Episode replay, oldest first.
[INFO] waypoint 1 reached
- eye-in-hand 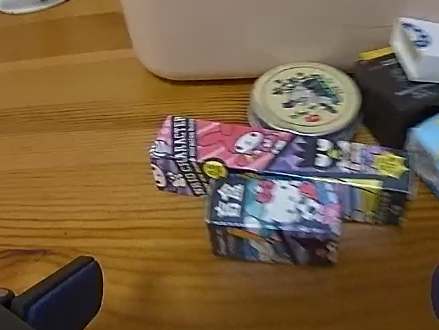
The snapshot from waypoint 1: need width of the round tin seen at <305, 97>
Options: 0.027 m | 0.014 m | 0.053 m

0.053 m

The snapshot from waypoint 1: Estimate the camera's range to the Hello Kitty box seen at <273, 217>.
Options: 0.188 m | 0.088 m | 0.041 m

0.188 m

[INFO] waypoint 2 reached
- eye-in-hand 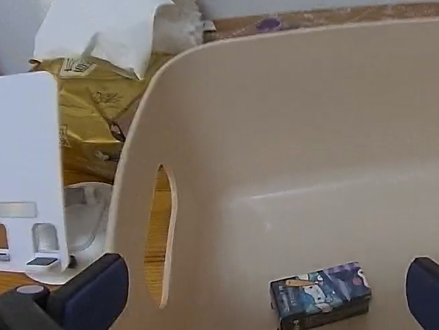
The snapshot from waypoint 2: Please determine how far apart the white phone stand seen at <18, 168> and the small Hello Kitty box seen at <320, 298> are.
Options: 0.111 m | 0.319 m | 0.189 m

0.189 m

